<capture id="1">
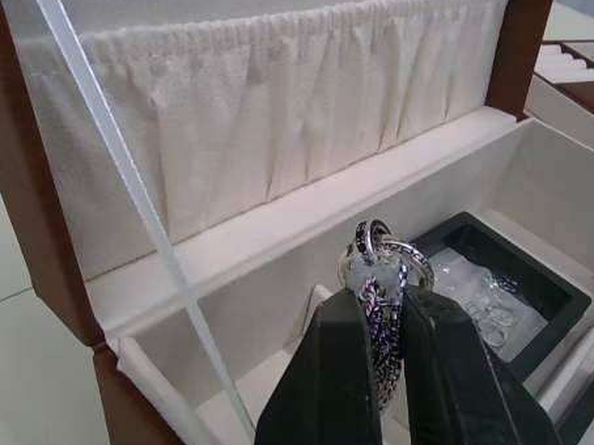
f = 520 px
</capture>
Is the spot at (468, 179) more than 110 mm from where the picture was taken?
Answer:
yep
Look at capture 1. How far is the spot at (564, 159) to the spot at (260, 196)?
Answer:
approx. 157 mm
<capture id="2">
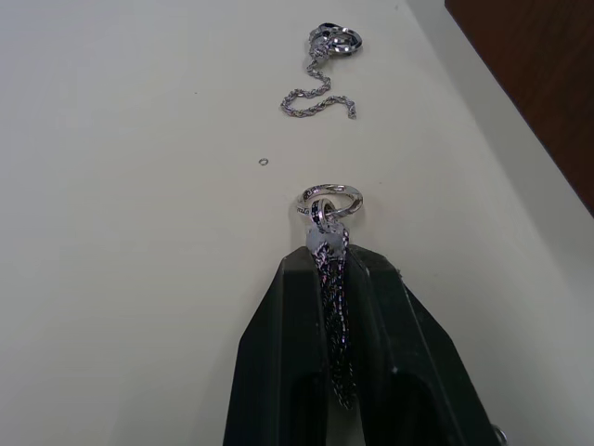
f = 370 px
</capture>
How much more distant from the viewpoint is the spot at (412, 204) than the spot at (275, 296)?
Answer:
approx. 35 mm
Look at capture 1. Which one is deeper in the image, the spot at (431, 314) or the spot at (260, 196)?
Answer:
the spot at (260, 196)
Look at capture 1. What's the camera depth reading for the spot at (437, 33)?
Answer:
approx. 203 mm
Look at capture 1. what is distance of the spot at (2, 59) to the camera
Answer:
approx. 90 mm
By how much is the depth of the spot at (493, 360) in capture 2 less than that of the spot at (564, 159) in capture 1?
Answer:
155 mm
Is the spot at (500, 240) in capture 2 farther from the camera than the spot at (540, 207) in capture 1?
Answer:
nope
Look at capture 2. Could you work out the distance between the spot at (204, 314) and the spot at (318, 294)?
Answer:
approx. 34 mm
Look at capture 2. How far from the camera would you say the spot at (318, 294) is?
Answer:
approx. 71 mm
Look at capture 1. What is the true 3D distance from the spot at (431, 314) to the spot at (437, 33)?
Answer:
approx. 154 mm
